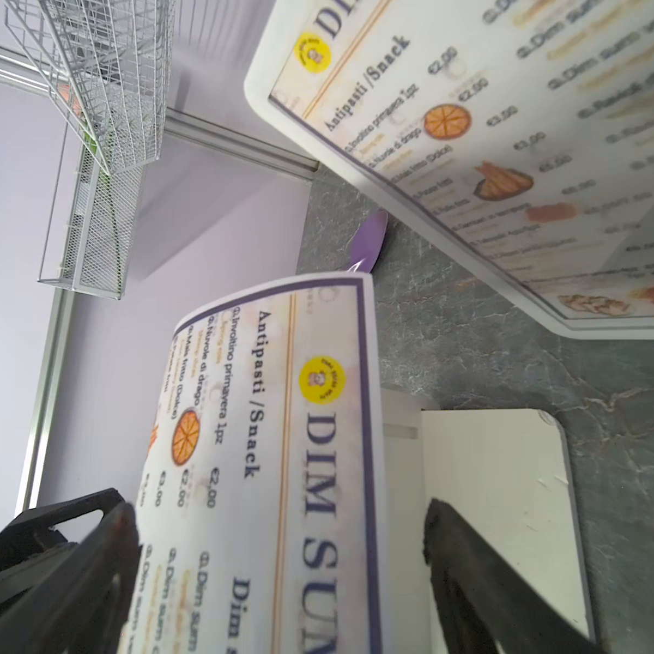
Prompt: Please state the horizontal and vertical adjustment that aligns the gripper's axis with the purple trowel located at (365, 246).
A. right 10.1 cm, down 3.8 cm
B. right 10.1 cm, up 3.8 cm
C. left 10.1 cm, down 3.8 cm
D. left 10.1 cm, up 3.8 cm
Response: A

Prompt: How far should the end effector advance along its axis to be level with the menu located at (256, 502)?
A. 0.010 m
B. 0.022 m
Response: A

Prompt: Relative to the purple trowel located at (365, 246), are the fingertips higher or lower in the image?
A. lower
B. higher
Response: A

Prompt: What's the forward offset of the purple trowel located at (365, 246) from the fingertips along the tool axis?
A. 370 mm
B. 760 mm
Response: A

